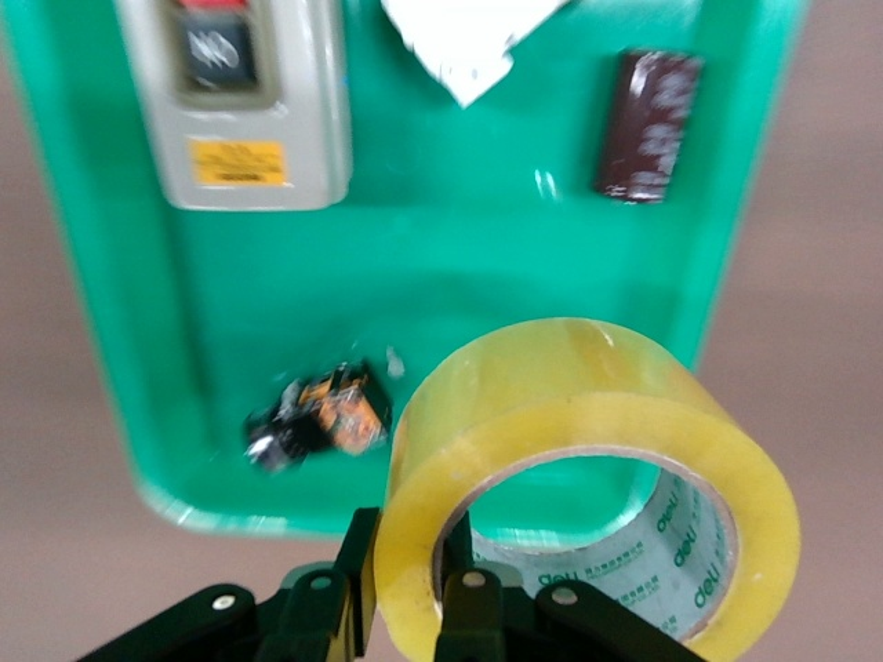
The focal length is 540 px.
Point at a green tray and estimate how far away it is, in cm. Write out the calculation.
Position in the image: (471, 228)
Edge pixels: (76, 267), (725, 267)
Size in pixels = 725 - 76 = 649 px
Real size ≈ 26.4 cm
Depth = focal length * real size / size in pixels = 540 * 26.4 / 649 = 22.0 cm
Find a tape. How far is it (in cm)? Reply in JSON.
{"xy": [541, 392], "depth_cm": 11.4}
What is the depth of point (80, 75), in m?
0.193
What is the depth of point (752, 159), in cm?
19.4
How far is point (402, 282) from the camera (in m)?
0.248
